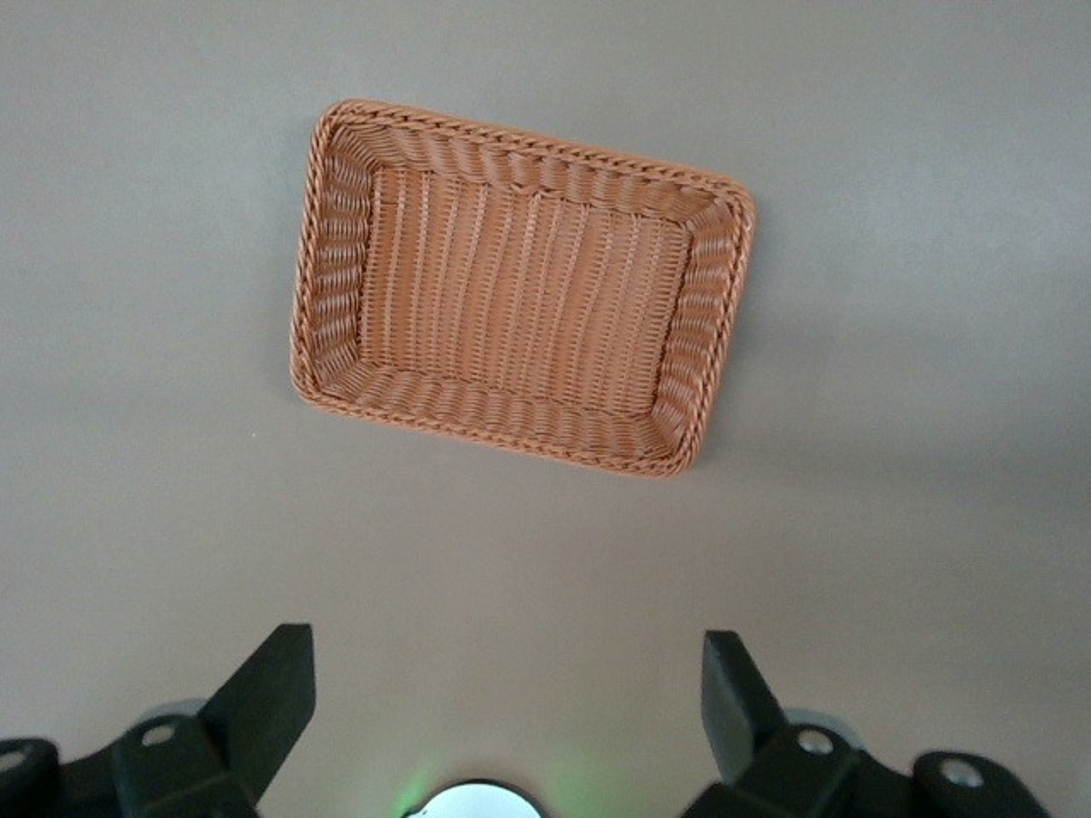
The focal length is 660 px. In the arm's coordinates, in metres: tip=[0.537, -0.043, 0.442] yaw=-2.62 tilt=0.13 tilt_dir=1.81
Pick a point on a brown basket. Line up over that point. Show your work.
Brown basket: pixel (517, 290)
Going straight down, the gripper lands at: (557, 381)
Offset right in the image ≈ -0.033 m
Offset up in the image ≈ 0.081 m
Image right, in the arm's axes = (cos(yaw), sin(yaw)) = (cos(-2.62), sin(-2.62)) = (-0.867, -0.498)
Image up, in the arm's axes = (-sin(yaw), cos(yaw)) = (0.498, -0.867)
Move = offset right × image right + offset up × image up = -0.033 × (-0.867, -0.498) + 0.081 × (0.498, -0.867) = (0.069, -0.054) m
New position = tip + move = (0.537, -0.043) + (0.069, -0.054) = (0.606, -0.097) m
Distance to move = √(0.069² + (-0.054)²) = 0.088 m
Lined up before the move (within 0.02 m)? 0.088 ≥ 0.02, so no
